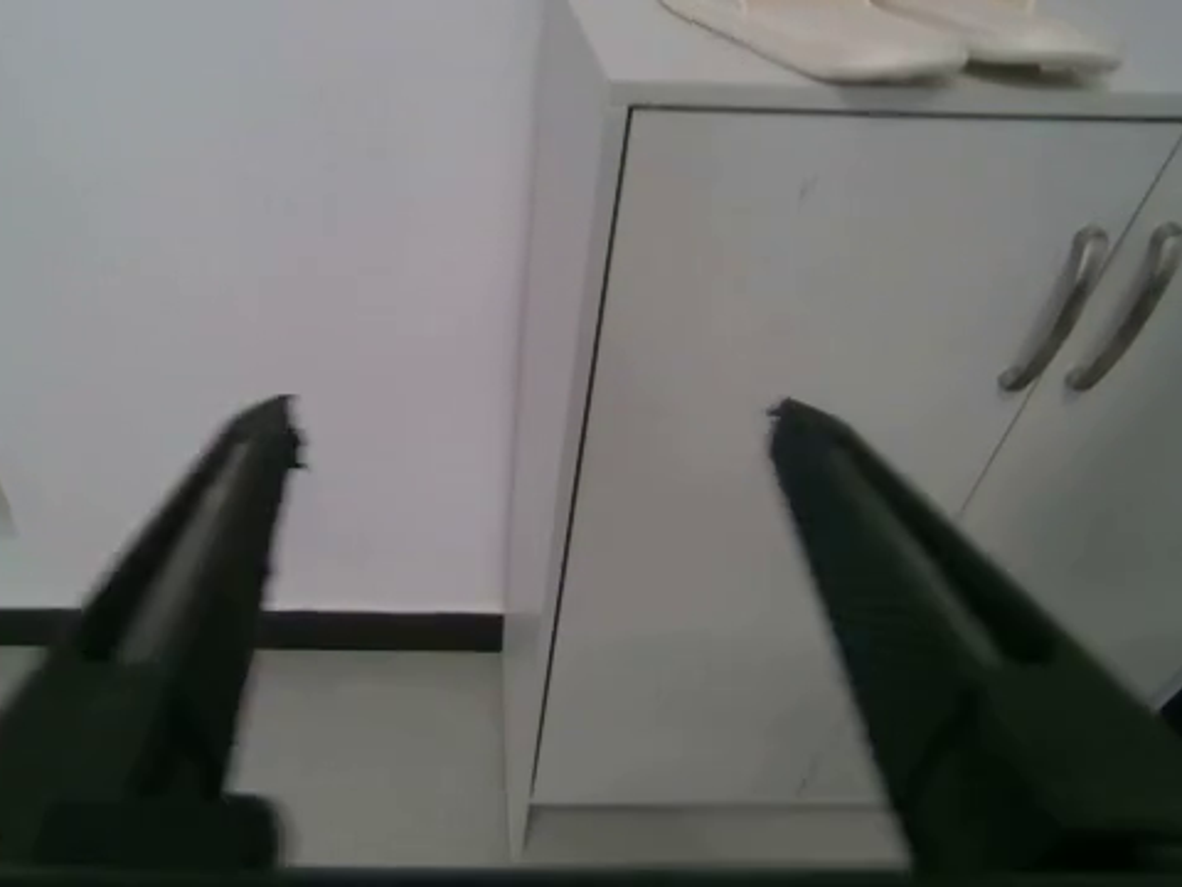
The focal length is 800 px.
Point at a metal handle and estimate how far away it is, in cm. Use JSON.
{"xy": [1092, 245], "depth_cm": 31.9}
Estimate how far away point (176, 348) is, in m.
0.605
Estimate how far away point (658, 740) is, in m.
0.567
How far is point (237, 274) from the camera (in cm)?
57.2
